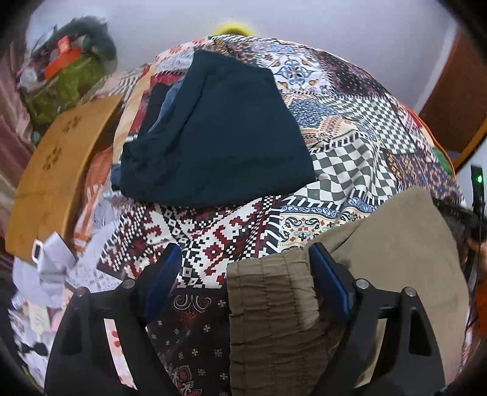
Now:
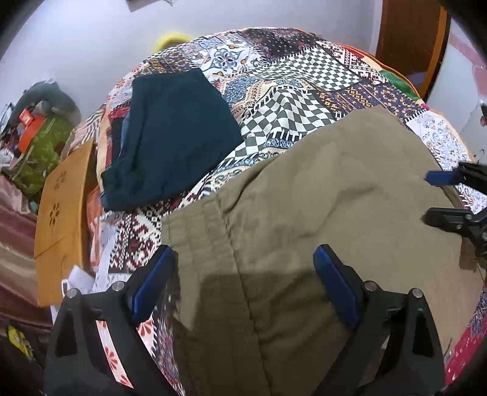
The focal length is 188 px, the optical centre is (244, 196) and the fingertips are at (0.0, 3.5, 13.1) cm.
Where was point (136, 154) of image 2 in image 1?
[177, 136]
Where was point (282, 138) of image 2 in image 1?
[363, 199]
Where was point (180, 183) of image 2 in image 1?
[221, 194]
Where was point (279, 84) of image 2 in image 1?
[360, 130]
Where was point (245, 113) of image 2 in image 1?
[317, 144]
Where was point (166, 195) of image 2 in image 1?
[197, 201]
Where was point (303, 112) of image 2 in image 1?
[376, 172]
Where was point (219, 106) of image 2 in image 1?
[288, 123]
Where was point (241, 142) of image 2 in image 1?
[313, 179]
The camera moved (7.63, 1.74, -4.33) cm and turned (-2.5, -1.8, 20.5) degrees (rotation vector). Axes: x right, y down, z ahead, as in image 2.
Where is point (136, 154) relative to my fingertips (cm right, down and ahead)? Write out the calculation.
In image 1: (177, 136)
Lens distortion: too large to triangulate
Depth ≈ 27.1 cm
Right of the camera ≈ -18.2 cm
Down from the camera ≈ -7.0 cm
From the fingertips = (right, down, depth) - fingertips = (-18.2, -7.0, 27.1) - (0.0, 3.5, 13.1) = (-18.2, -10.5, 14.0) cm
Is that point where the fingertips would close? no
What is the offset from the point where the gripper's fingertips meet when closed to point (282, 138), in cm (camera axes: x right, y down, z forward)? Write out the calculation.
In image 1: (363, 199)
Lens distortion: too large to triangulate
Depth ≈ 20.2 cm
Right of the camera ≈ 4.2 cm
Down from the camera ≈ -6.6 cm
From the fingertips = (right, down, depth) - fingertips = (4.2, -6.6, 20.2) - (0.0, 3.5, 13.1) = (4.2, -10.1, 7.1) cm
Is that point where the fingertips would close? no
